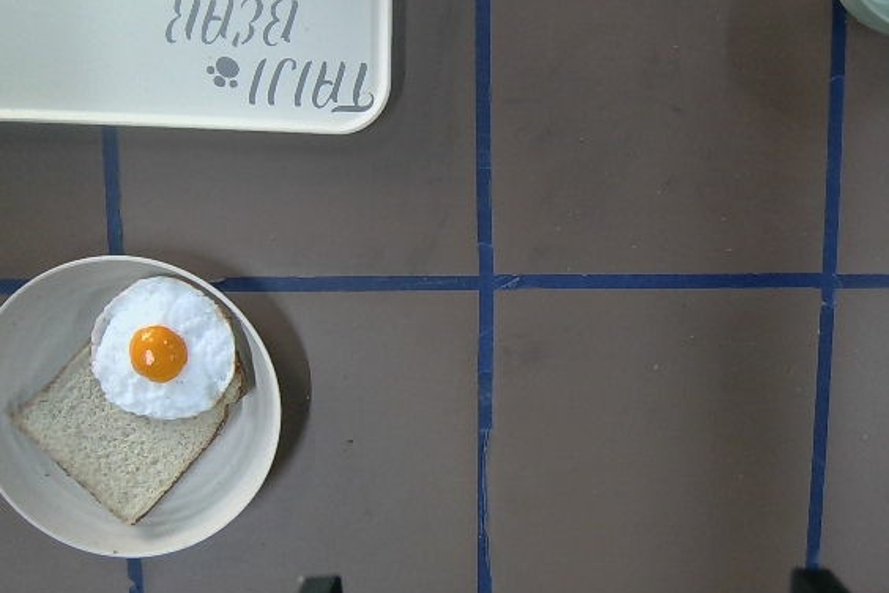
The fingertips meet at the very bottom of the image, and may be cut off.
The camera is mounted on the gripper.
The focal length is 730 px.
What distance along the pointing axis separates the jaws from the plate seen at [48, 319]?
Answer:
About 0.319 m, forward only.
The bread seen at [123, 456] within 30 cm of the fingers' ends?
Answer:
No.
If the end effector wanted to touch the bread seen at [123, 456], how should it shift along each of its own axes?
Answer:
Go 0.267 m to the left, 0.066 m down and 0.317 m forward.
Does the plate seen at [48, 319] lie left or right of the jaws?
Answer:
Left, judging by the image.
